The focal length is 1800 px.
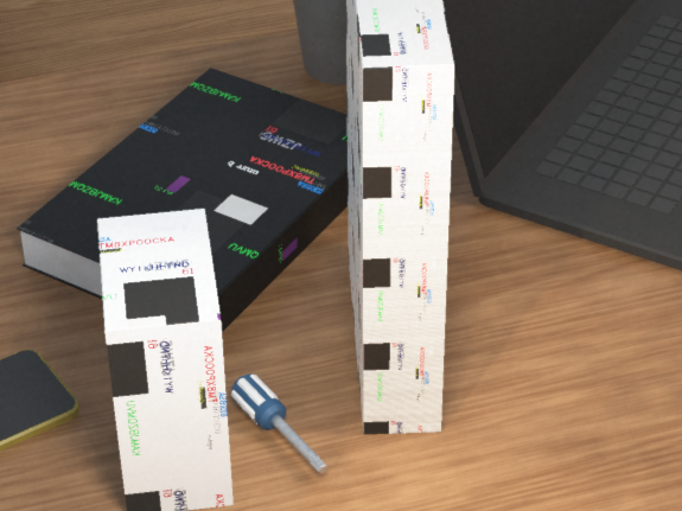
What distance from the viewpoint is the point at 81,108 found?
1501mm

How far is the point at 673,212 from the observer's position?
1.364m

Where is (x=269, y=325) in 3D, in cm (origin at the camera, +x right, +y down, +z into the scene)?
(-5.1, 5.0, 128.7)

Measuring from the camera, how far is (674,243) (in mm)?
1336

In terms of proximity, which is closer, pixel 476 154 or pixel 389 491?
pixel 389 491

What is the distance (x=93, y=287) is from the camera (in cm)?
131.2

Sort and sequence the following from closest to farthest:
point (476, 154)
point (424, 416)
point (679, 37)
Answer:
1. point (424, 416)
2. point (476, 154)
3. point (679, 37)

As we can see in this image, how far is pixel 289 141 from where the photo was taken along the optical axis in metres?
1.400

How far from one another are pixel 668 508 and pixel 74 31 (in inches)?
75.65

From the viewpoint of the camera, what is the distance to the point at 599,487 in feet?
3.810

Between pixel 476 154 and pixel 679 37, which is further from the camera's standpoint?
pixel 679 37

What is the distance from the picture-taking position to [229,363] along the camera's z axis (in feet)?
4.121

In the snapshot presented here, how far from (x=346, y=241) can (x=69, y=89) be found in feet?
1.029

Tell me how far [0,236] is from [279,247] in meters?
0.221

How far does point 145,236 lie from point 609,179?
437 millimetres

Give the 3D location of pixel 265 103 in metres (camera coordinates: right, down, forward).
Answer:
(-0.061, -0.121, 1.441)

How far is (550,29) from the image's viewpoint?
4.787ft
